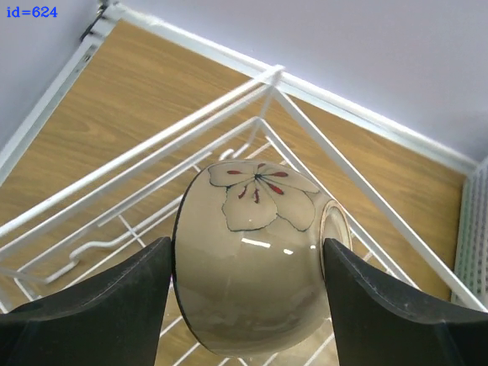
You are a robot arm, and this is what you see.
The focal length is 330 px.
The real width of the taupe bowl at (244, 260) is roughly 3 inches.
